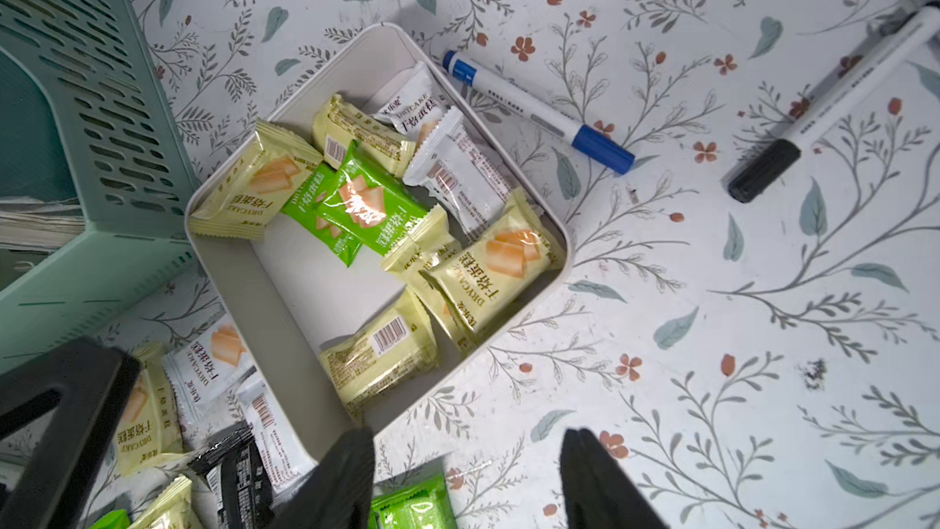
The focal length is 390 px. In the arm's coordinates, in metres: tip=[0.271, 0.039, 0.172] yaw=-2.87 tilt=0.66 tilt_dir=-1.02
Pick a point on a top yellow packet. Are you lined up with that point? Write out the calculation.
Top yellow packet: at (276, 163)
Spot straight below the gripper: (526, 354)
Error right in the picture ≈ -0.155 m
Error up in the picture ≈ 0.113 m
Picture right, in the arm's axes = (cos(yaw), sin(yaw)) = (cos(-2.87), sin(-2.87)) = (-0.963, -0.268)
Picture up, in the arm's axes = (-sin(yaw), cos(yaw)) = (0.268, -0.963)
Move = error right * picture right + error up * picture up = -0.155 * (-0.963, -0.268) + 0.113 * (0.268, -0.963) = (0.180, -0.067) m
New position = tip + move = (0.271, 0.039) + (0.180, -0.067) = (0.451, -0.028) m
Length of the move = sqrt(0.180^2 + (-0.067)^2) = 0.192 m
Lined up (within 0.02 m)? 0.192 >= 0.02, so no
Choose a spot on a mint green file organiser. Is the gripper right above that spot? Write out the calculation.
Mint green file organiser: at (51, 117)
Spot straight below the gripper: (526, 354)
Error right in the picture ≈ -0.285 m
Error up in the picture ≈ 0.134 m
Picture right, in the arm's axes = (cos(yaw), sin(yaw)) = (cos(-2.87), sin(-2.87)) = (-0.963, -0.268)
Picture up, in the arm's axes = (-sin(yaw), cos(yaw)) = (0.268, -0.963)
Move = error right * picture right + error up * picture up = -0.285 * (-0.963, -0.268) + 0.134 * (0.268, -0.963) = (0.310, -0.053) m
New position = tip + move = (0.271, 0.039) + (0.310, -0.053) = (0.581, -0.014) m
Length of the move = sqrt(0.310^2 + (-0.053)^2) = 0.314 m
Lined up (within 0.02 m)? 0.314 >= 0.02, so no
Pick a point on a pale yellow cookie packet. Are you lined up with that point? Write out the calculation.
Pale yellow cookie packet: at (392, 350)
Spot straight below the gripper: (526, 354)
Error right in the picture ≈ -0.083 m
Error up in the picture ≈ 0.002 m
Picture right, in the arm's axes = (cos(yaw), sin(yaw)) = (cos(-2.87), sin(-2.87)) = (-0.963, -0.268)
Picture up, in the arm's axes = (-sin(yaw), cos(yaw)) = (0.268, -0.963)
Move = error right * picture right + error up * picture up = -0.083 * (-0.963, -0.268) + 0.002 * (0.268, -0.963) = (0.080, 0.020) m
New position = tip + move = (0.271, 0.039) + (0.080, 0.020) = (0.351, 0.059) m
Length of the move = sqrt(0.080^2 + 0.020^2) = 0.082 m
Lined up (within 0.02 m)? 0.082 >= 0.02, so no
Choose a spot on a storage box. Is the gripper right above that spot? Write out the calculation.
Storage box: at (299, 301)
Spot straight below the gripper: (526, 354)
Error right in the picture ≈ -0.164 m
Error up in the picture ≈ 0.030 m
Picture right, in the arm's axes = (cos(yaw), sin(yaw)) = (cos(-2.87), sin(-2.87)) = (-0.963, -0.268)
Picture up, in the arm's axes = (-sin(yaw), cos(yaw)) = (0.268, -0.963)
Move = error right * picture right + error up * picture up = -0.164 * (-0.963, -0.268) + 0.030 * (0.268, -0.963) = (0.166, 0.015) m
New position = tip + move = (0.271, 0.039) + (0.166, 0.015) = (0.437, 0.054) m
Length of the move = sqrt(0.166^2 + 0.015^2) = 0.167 m
Lined up (within 0.02 m)? 0.167 >= 0.02, so no
